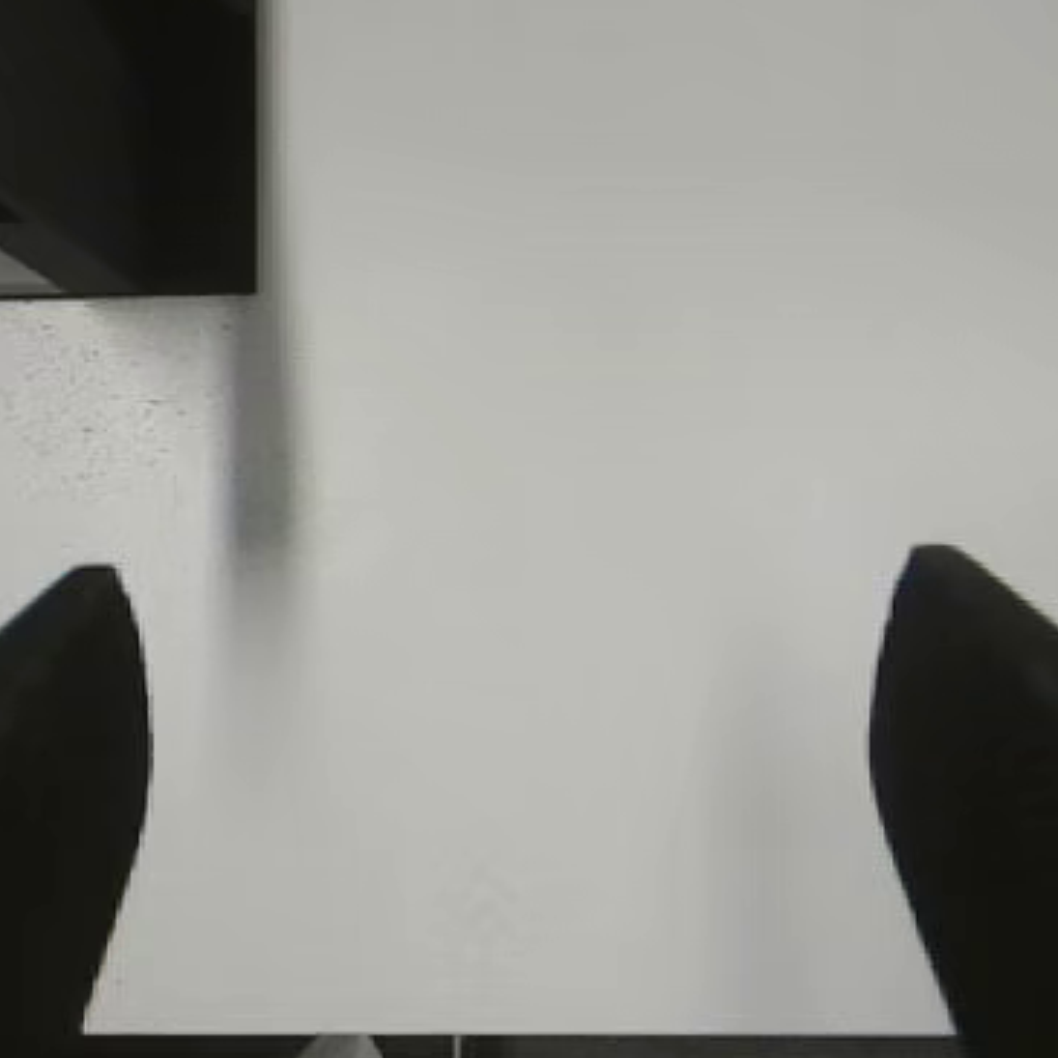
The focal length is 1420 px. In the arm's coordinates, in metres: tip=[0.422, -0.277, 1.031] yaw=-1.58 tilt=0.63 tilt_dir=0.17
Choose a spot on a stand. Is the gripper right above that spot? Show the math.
Stand: at (105, 27)
Where the gripper would land: (627, 660)
Offset right in the image ≈ -0.122 m
Offset up in the image ≈ 0.156 m
Image right, in the arm's axes = (cos(yaw), sin(yaw)) = (cos(-1.58), sin(-1.58)) = (-0.009, -1.000)
Image up, in the arm's axes = (-sin(yaw), cos(yaw)) = (1.000, -0.009)
Move = offset right × image right + offset up × image up = -0.122 × (-0.009, -1.000) + 0.156 × (1.000, -0.009) = (0.157, 0.121) m
Target = tip + move = (0.422, -0.277) + (0.157, 0.121) = (0.579, -0.156) m
Distance to move = √(0.157² + 0.121²) = 0.198 m
Lined up (within 0.02 m)? 0.198 ≥ 0.02, so no
